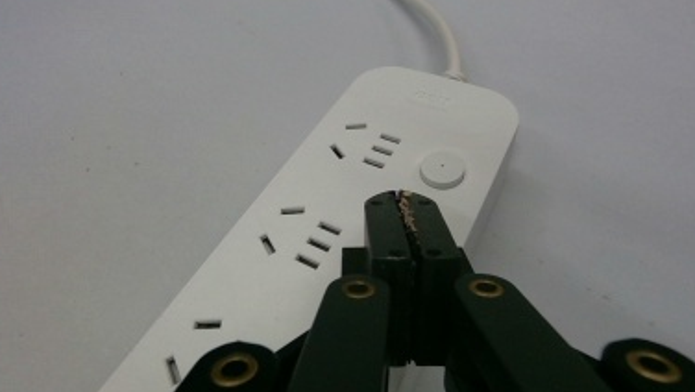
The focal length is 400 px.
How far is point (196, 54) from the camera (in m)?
0.242
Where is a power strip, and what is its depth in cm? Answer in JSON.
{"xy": [414, 134], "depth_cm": 14.4}
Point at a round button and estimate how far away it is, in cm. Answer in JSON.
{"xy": [440, 169], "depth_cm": 13.2}
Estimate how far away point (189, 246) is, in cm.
16.1
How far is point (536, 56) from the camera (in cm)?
21.6
